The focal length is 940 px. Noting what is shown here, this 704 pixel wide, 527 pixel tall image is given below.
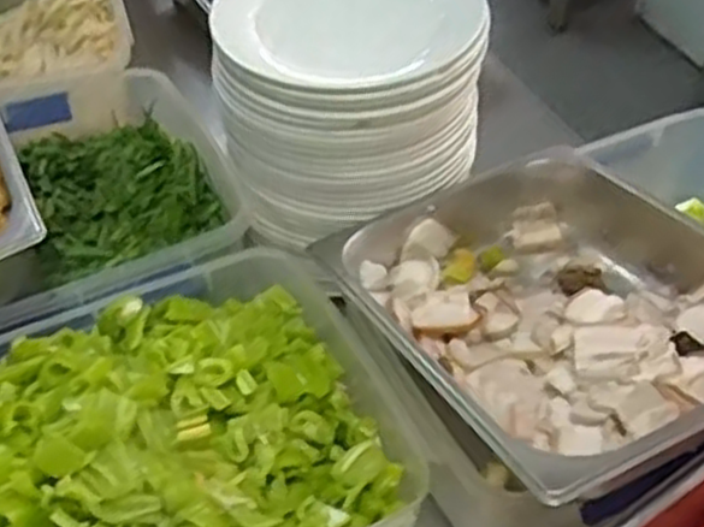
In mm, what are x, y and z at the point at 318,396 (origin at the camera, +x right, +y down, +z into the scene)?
(-26, 104, 727)

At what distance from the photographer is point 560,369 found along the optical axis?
0.691m

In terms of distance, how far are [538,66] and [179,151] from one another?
2.025 meters

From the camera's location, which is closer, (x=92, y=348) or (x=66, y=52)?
(x=92, y=348)

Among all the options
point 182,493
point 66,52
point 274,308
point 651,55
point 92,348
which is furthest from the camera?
point 651,55

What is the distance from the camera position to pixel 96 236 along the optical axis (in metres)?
0.873

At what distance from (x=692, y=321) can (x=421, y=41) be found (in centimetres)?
32.1

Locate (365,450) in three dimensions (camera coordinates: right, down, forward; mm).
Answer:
(10, 141, 701)

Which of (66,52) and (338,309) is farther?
(66,52)

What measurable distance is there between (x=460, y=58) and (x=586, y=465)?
37.8 centimetres

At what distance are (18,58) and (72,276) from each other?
1.322ft

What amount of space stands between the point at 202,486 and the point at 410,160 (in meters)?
0.347

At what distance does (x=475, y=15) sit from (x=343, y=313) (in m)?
0.287

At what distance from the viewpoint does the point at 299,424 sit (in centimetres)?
71.0

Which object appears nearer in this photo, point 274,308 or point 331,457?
point 331,457

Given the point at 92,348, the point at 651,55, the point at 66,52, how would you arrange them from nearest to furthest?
the point at 92,348 → the point at 66,52 → the point at 651,55

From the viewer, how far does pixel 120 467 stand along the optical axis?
63.5 centimetres

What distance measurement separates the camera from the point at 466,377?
28.95 inches

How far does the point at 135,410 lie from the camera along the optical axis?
66.6cm

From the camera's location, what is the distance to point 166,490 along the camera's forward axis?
0.645 m

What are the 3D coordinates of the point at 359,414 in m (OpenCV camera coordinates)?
(0.006, 0.122, 0.755)

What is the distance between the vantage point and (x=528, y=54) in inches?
111.78

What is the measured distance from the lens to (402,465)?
2.345 ft
